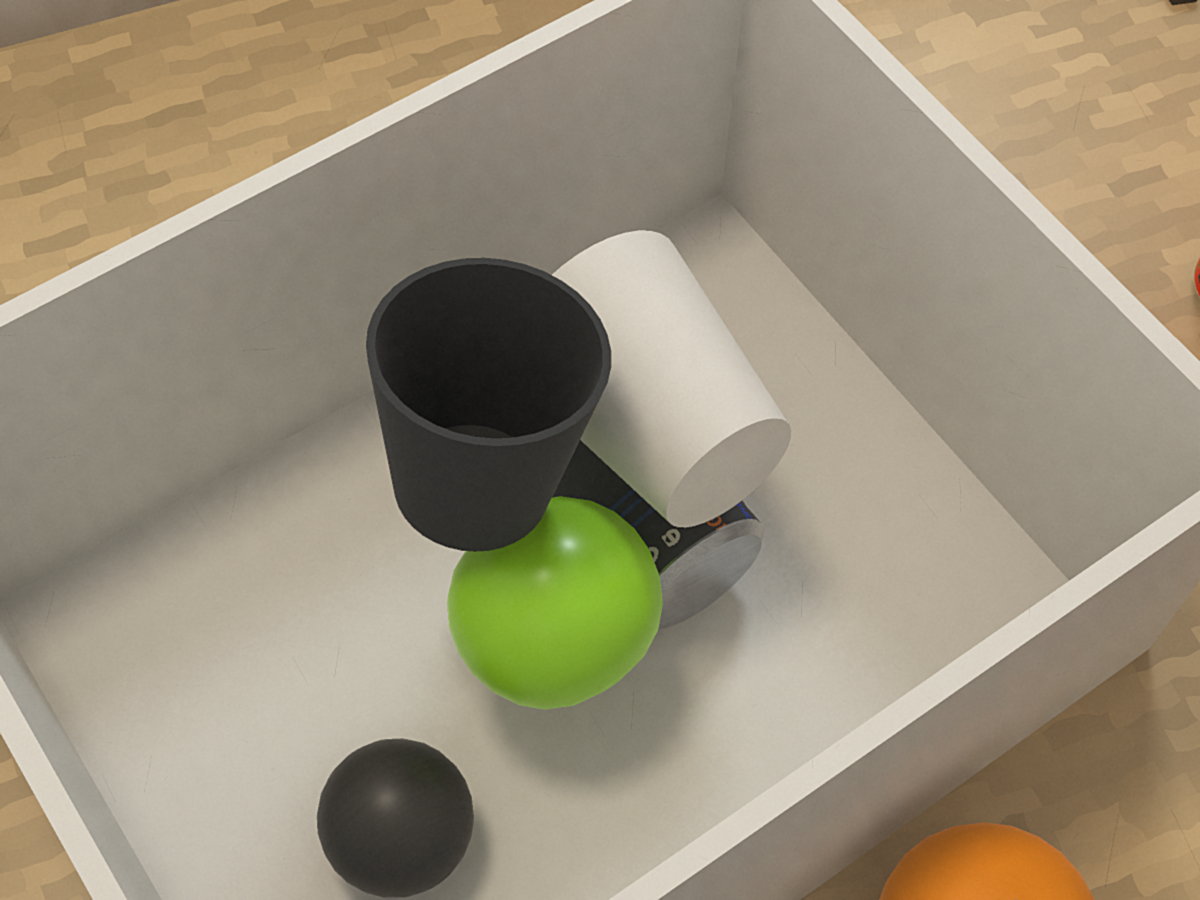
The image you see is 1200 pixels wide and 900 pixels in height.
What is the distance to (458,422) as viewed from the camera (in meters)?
0.655

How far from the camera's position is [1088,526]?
71.2cm

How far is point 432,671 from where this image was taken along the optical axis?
2.381 feet

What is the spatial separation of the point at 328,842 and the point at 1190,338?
45.5cm

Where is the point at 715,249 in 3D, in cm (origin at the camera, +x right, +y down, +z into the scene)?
(5.5, -9.5, 83.1)

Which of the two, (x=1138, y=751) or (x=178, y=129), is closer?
(x=1138, y=751)

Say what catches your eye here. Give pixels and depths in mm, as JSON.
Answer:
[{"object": "cup", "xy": [673, 384], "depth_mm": 630}]

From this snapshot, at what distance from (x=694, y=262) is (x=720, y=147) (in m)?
0.055

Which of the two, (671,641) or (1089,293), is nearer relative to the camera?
(1089,293)

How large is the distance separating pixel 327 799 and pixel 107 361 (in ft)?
0.604

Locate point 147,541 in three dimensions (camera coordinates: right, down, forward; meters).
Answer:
(-0.195, 0.039, 0.753)

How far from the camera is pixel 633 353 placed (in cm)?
63.6

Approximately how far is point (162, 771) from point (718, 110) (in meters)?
0.373

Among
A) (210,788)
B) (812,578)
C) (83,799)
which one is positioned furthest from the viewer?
(812,578)

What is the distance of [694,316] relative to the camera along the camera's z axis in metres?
0.647

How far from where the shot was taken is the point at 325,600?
0.741m

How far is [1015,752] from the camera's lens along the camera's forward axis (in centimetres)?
71.5

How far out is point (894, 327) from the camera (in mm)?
766
